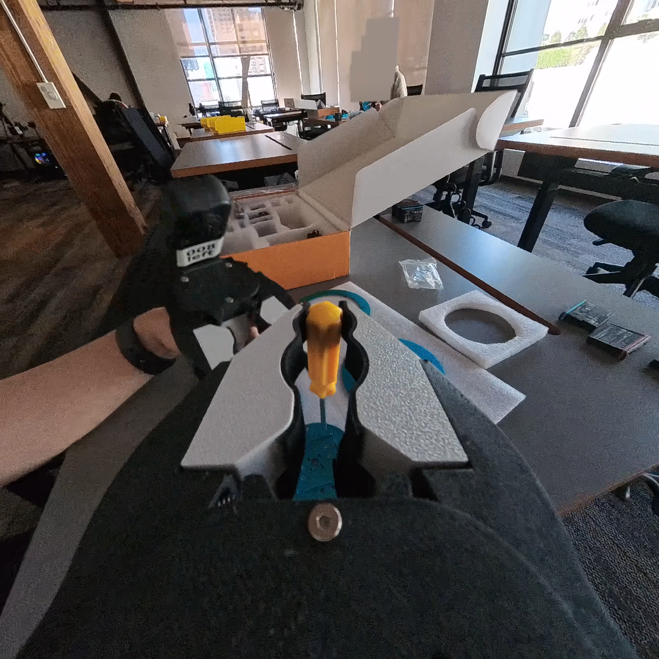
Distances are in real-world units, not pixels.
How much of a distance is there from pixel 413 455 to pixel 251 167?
1589 mm

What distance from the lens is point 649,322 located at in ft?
1.224

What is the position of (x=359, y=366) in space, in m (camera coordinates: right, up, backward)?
(0.011, -0.013, -0.100)

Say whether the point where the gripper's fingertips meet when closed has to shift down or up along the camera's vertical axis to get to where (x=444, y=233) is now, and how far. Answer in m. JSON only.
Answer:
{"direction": "up", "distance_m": 0.212}

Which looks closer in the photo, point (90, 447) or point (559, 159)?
point (90, 447)

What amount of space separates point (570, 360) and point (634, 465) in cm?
12.6

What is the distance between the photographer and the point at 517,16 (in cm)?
304.7

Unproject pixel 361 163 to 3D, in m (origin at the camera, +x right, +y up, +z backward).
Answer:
(0.077, 0.406, -0.674)

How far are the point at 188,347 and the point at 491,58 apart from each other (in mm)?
4889

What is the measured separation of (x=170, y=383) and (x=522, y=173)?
1.587 meters

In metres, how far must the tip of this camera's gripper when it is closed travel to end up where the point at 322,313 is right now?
0.034

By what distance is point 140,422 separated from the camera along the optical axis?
0.299 m

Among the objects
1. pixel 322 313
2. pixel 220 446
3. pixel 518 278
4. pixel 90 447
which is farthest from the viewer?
pixel 518 278

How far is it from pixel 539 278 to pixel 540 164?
1.075m

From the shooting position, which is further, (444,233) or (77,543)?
(444,233)

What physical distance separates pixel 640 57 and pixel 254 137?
323.4 cm

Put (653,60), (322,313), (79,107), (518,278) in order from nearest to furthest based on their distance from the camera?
(322,313) < (518,278) < (79,107) < (653,60)

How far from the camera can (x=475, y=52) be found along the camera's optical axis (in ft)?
10.531

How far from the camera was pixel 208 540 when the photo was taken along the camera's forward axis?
4.8cm

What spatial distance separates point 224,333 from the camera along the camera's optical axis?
0.720 ft

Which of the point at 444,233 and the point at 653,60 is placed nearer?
the point at 444,233

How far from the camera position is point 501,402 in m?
0.292

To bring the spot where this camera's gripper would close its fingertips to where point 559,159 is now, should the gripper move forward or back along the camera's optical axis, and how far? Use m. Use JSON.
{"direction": "forward", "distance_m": 0.972}

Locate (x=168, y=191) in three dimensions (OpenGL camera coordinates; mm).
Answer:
(-100, 86, -172)

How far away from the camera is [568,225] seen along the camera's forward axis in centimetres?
229.5

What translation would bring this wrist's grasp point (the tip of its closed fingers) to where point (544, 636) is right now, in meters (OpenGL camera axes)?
(0.032, -0.056, 0.115)

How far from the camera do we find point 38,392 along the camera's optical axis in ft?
0.868
